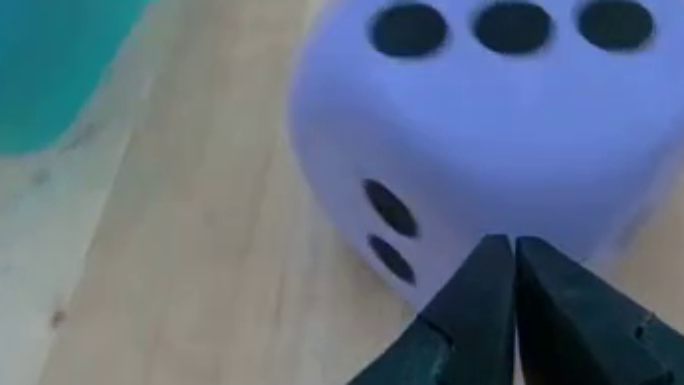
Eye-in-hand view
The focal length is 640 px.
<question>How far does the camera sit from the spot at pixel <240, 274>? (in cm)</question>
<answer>roughly 19.8 cm</answer>
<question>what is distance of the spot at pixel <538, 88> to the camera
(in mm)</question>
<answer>roughly 114 mm</answer>
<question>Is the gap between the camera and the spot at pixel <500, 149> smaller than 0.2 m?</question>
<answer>yes</answer>
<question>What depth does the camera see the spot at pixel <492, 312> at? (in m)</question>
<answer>roughly 0.075 m</answer>
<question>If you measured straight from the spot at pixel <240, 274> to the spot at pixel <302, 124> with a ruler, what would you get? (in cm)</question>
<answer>roughly 7.9 cm</answer>
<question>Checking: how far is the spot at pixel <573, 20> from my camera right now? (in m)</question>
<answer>roughly 0.121 m</answer>
